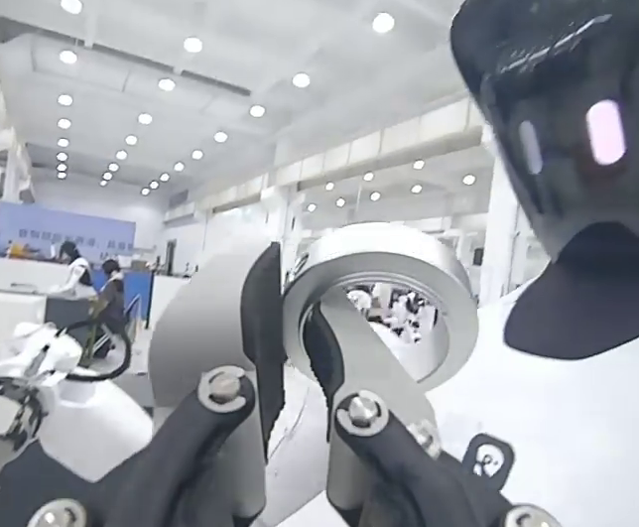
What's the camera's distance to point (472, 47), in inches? 13in
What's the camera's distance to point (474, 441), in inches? 11in
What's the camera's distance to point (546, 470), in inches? 10in
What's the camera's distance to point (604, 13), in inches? 10in
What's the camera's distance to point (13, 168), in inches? 284in
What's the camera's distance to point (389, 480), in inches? 3in
